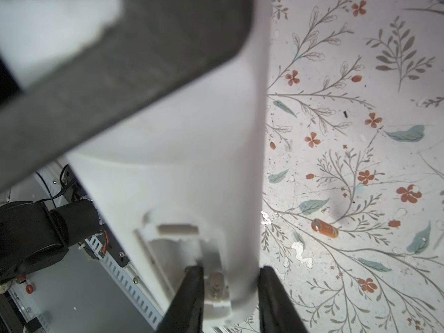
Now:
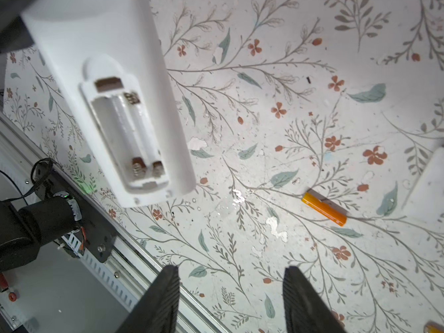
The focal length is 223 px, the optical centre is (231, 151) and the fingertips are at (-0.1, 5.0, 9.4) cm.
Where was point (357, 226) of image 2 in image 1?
[386, 261]
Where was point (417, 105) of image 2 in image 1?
out of view
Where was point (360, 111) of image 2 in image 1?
[396, 149]
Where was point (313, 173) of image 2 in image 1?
[343, 204]
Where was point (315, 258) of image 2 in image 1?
[339, 287]
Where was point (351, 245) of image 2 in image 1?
[378, 278]
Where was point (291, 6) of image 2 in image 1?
[333, 42]
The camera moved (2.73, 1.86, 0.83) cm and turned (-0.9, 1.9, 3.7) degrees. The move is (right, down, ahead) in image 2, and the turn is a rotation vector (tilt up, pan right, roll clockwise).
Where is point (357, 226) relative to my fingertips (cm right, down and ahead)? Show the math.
Match in image 1: (386, 261)
Lens distortion: small
Without the rotation = (386, 261) rotated by (0.9, -1.9, -3.7) degrees = (381, 245)
Parallax in x = 381 - 357 = 24 px
Pixels from centre = 381 - 231 = 150 px
Depth = (focal length * move right - pixels from centre * move ahead) / parallax = (223 * 2.73 - 150 * 0.83) / 24 = (608.79 - 124.5) / 24 = 484.29 / 24 = 20.2 cm
Right of the camera: about 11.5 cm
Down from the camera: about 6.4 cm
Offset = (right, down, depth) - fingertips = (11.5, 6.4, 20.2) - (-0.1, 5.0, 9.4) = (11.6, 1.4, 10.8) cm
Between the fingers? no
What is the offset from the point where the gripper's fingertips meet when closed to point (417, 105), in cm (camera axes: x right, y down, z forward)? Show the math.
Match in image 1: out of view, so can't triangulate
Depth: about 17.8 cm
Right of the camera: about 15.0 cm
Down from the camera: about -3.5 cm
Offset = (right, down, depth) - fingertips = (15.0, -3.5, 17.8) - (-0.1, 5.0, 9.4) = (15.1, -8.5, 8.4) cm
Between the fingers? no
